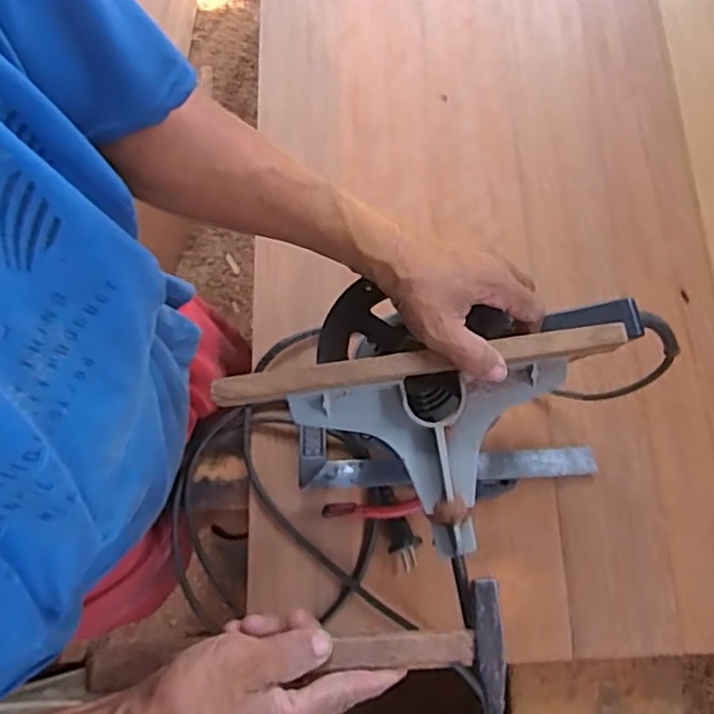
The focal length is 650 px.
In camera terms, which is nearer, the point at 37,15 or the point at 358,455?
the point at 37,15

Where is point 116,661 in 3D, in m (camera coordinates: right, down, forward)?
(-0.162, 0.205, 0.498)

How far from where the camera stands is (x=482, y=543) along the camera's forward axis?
0.681 meters

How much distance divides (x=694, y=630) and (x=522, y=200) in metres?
0.479

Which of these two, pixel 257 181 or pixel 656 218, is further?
pixel 656 218

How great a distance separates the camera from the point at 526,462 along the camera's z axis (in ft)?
2.226

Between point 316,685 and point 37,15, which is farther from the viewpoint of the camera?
point 316,685

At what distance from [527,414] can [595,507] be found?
11.3cm

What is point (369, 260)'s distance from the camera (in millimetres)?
463

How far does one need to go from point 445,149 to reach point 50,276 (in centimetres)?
55.2

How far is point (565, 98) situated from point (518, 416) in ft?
1.310

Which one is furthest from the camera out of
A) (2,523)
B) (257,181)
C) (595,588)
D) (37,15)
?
(595,588)

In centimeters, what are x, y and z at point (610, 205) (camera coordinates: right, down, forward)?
(30.2, -18.1, 73.5)

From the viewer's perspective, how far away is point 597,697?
68.9 cm

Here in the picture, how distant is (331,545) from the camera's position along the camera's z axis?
0.690 m

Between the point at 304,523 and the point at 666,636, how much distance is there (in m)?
0.367

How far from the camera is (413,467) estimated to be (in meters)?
0.498

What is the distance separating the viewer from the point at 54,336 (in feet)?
1.128

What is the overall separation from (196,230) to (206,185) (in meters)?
1.077

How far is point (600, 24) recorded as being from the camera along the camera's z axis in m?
0.777

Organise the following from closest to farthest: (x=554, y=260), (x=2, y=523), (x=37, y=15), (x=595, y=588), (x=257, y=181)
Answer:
(x=37, y=15)
(x=2, y=523)
(x=257, y=181)
(x=595, y=588)
(x=554, y=260)

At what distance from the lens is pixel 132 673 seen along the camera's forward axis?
490 millimetres

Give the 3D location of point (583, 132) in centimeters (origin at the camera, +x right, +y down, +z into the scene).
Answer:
(28.0, -27.7, 75.4)
